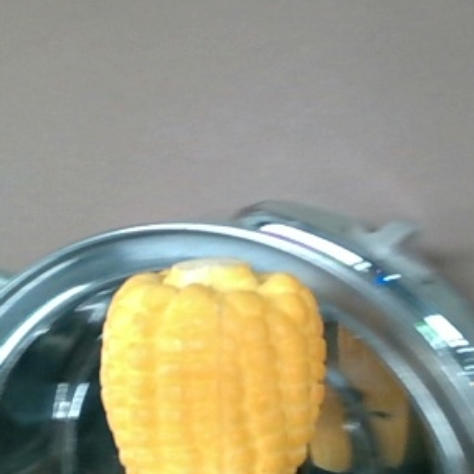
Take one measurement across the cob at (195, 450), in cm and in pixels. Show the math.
Physical span ≈ 3.9 cm
Endpoints: (118, 450), (308, 450)
Span in the image = 308 - 118 = 190 px
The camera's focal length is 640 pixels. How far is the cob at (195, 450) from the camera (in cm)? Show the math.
Depth = focal length * physical span / span in the image = 640 * 3.9 / 190 = 13.1 cm
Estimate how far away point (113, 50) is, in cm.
38.2
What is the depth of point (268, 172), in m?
0.36
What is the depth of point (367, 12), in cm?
34.5
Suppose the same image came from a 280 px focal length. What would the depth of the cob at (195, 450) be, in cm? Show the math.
Depth = focal length * physical span / span in the image = 280 * 3.9 / 190 = 5.7 cm
